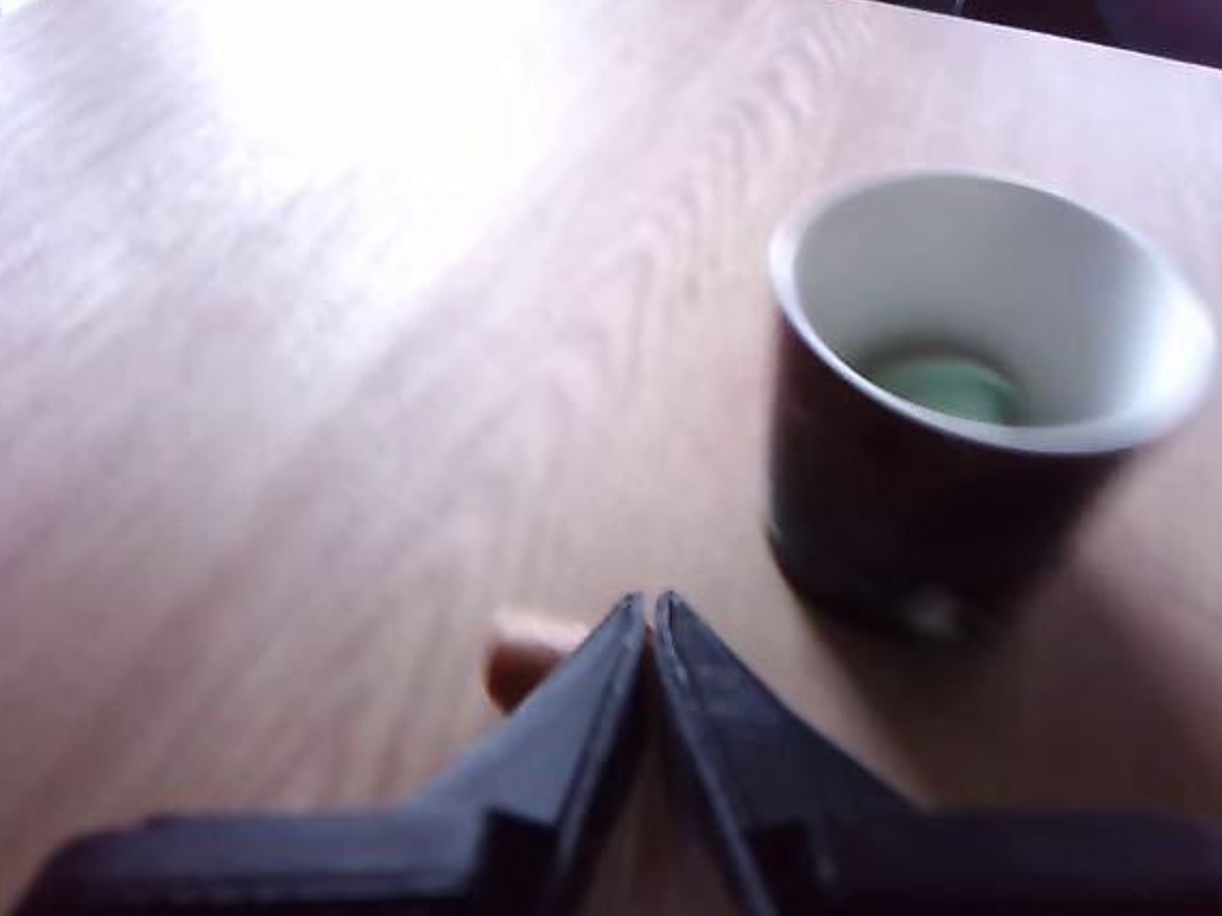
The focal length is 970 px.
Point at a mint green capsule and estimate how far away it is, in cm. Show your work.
Position in the image: (949, 388)
Endpoints: (876, 363), (1018, 403)
Size in pixels = √((1018 - 876)² + (403 - 363)²) = 148 px
Real size ≈ 3.4 cm
Distance = focal length · real size / size in pixels = 970 · 3.4 / 148 = 22.3 cm
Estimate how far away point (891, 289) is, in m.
0.232
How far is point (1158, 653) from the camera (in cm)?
22.6
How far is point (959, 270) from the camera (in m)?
0.229
